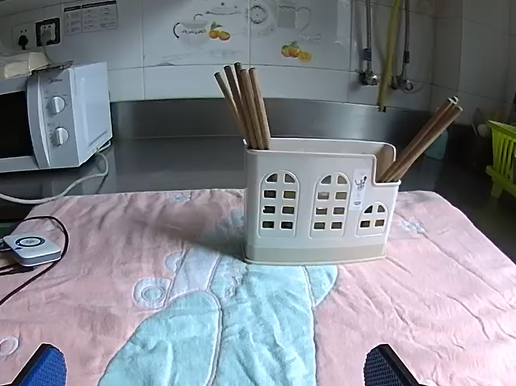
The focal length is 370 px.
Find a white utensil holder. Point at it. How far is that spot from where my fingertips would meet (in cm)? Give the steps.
Where the fingertips would meet: pixel (214, 339), depth ~ 13.1 cm
White utensil holder: pixel (317, 205), depth ~ 41.9 cm
Forward = object depth - fingertip depth = 41.9 - 13.1 = 28.8 cm
Right of the fingertips ~ 11.8 cm
Down from the fingertips ~ -7.8 cm
Straight-line distance = sqrt(forward**2 + right**2 + down**2) = sqrt(28.8**2 + 11.8**2 + (-7.8)**2) = 32.1 cm
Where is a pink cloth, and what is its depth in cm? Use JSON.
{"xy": [470, 325], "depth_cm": 33.5}
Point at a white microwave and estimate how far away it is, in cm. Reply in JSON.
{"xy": [49, 119], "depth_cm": 76.7}
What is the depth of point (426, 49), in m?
0.997
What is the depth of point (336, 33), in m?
1.006
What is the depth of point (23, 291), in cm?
39.9
